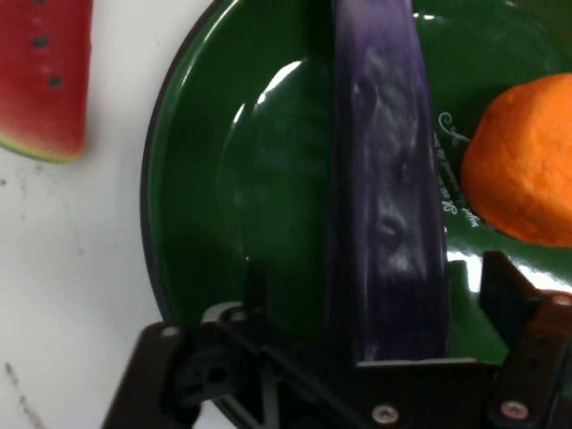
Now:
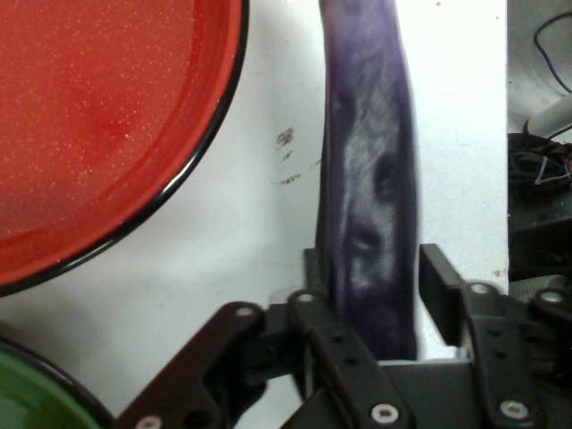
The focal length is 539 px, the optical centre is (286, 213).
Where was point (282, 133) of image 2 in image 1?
out of view
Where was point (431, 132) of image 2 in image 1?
out of view
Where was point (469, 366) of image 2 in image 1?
on the gripper
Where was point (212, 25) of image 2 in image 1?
out of view
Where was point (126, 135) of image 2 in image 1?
out of view
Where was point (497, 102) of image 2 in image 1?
out of view
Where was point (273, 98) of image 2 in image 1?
out of view
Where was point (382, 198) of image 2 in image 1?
moved
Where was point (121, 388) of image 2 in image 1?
out of view
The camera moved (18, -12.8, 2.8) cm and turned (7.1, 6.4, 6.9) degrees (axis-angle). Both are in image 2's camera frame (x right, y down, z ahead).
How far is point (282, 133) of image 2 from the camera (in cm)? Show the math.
Same point in image 1: out of view, so can't triangulate
Depth by eye ~ 24.5 cm
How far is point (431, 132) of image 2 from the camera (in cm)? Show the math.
Same point in image 1: out of view, so can't triangulate
Depth by eye ~ 25.2 cm
